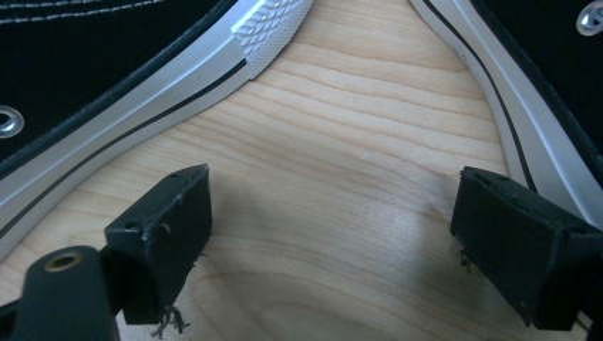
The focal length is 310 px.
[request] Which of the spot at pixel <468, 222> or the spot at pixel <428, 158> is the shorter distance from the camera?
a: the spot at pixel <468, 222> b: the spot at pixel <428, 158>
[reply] a
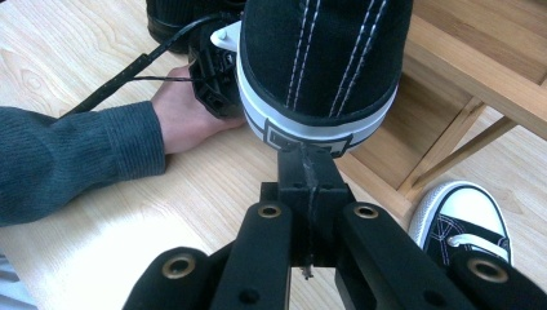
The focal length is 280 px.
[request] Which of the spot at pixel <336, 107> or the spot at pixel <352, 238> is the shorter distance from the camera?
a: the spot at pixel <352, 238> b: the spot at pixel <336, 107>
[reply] a
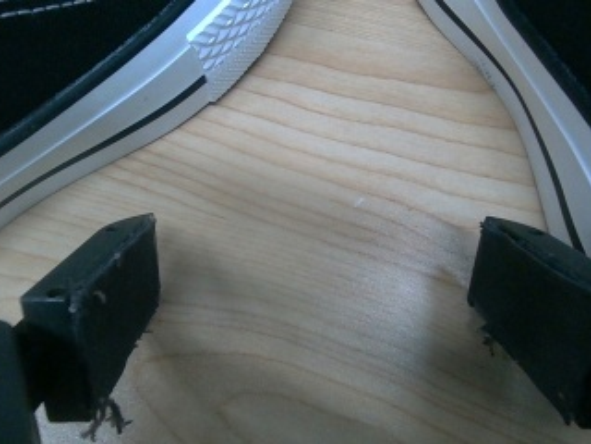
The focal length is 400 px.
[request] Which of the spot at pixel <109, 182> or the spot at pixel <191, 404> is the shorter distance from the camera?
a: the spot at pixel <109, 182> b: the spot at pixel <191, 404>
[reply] b
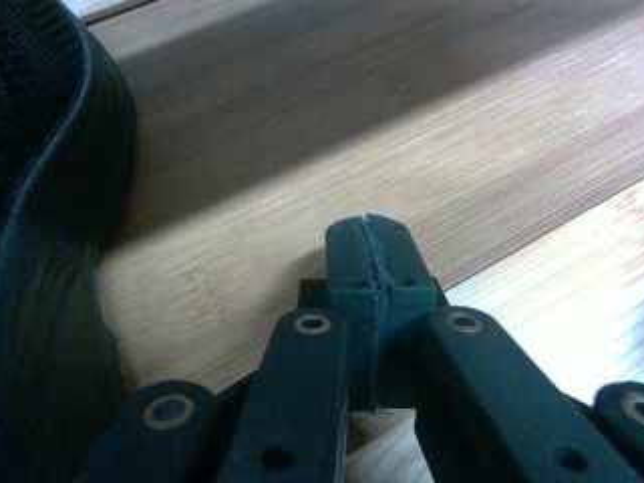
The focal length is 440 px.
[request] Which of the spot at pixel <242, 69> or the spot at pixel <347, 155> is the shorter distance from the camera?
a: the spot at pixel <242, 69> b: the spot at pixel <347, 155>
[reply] b
